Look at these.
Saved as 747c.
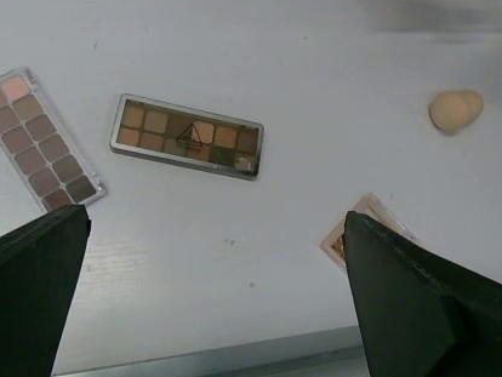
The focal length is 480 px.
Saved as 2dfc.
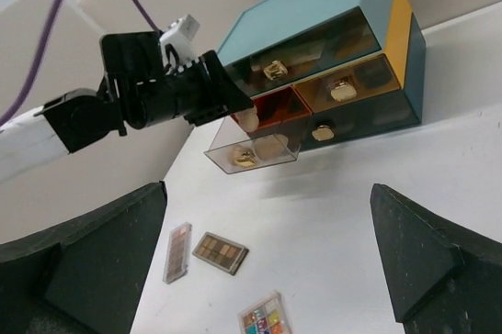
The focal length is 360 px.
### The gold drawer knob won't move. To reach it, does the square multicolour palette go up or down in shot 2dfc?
up

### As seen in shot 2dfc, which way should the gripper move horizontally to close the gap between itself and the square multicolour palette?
left

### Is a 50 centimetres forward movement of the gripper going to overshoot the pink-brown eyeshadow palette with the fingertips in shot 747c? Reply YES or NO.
YES

